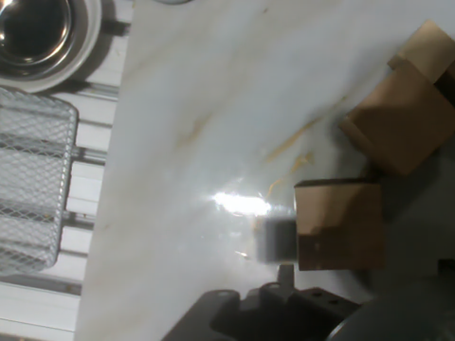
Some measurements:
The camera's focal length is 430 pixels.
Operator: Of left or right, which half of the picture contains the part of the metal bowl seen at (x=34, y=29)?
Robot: left
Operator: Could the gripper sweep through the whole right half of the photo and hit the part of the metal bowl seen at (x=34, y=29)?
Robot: no
